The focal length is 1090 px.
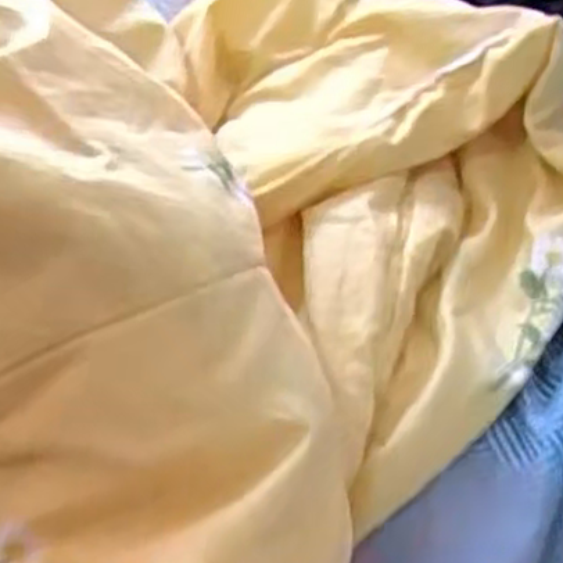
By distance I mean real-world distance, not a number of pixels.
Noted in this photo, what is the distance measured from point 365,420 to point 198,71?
270 millimetres

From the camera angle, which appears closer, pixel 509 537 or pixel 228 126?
pixel 509 537

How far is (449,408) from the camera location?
0.549 meters

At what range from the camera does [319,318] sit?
556 millimetres

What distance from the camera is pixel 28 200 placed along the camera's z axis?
45.2cm

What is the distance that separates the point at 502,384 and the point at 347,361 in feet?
0.265

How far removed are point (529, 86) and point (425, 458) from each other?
21.8 cm

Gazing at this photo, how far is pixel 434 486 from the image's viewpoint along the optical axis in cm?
53.8

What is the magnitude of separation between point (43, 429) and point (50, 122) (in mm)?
134

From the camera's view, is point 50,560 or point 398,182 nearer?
point 50,560

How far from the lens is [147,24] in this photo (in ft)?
2.194

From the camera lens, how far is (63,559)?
1.536 ft

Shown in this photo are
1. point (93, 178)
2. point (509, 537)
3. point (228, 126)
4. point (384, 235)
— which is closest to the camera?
point (93, 178)

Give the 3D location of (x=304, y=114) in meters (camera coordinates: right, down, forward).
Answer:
(0.014, -0.101, 0.650)

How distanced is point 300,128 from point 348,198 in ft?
0.243

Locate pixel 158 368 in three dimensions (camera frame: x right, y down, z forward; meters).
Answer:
(-0.051, 0.036, 0.460)

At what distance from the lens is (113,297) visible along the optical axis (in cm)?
46.1

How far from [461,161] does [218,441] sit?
0.819 ft

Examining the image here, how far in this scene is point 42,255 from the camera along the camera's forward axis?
46.2cm

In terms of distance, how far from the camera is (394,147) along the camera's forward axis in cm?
60.1

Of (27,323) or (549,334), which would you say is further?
(549,334)

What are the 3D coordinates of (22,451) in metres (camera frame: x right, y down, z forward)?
(-0.111, 0.073, 0.479)

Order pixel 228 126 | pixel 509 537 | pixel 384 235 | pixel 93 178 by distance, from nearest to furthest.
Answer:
1. pixel 93 178
2. pixel 509 537
3. pixel 384 235
4. pixel 228 126
